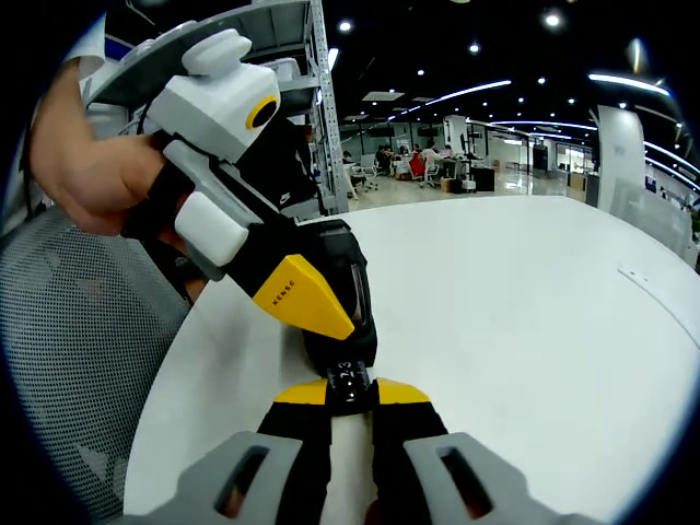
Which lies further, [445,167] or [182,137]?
[445,167]

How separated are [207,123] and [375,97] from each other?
6141 millimetres

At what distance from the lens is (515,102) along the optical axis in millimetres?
3644

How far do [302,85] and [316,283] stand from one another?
970mm

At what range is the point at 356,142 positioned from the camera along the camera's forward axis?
18.461 ft

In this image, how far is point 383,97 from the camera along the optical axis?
4.54m

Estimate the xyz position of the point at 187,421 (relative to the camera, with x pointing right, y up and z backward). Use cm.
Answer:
(-11.3, -10.3, -10.1)

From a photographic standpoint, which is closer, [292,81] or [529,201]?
[529,201]

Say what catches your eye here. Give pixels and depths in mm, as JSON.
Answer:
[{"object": "case", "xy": [341, 287], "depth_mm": 126}]

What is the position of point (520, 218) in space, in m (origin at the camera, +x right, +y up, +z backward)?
(0.343, 0.107, -0.381)

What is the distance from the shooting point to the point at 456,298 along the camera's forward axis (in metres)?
0.20

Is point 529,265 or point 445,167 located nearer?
point 529,265

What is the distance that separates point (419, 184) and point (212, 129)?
5515mm

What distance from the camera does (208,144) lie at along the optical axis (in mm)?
91

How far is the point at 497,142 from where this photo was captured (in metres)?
4.63

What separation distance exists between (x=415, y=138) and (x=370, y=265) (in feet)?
21.63

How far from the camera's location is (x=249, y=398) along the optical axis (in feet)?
0.41

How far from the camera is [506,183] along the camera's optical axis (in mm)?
4178
